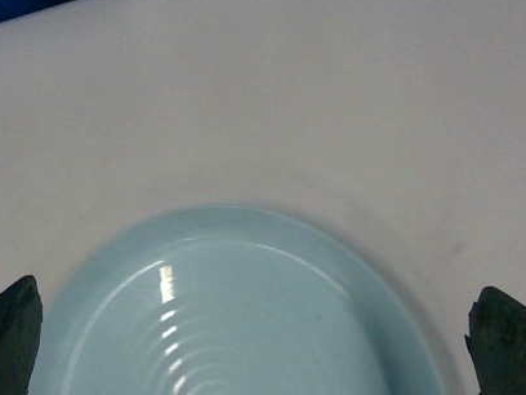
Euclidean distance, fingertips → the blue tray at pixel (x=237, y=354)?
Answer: 143 mm
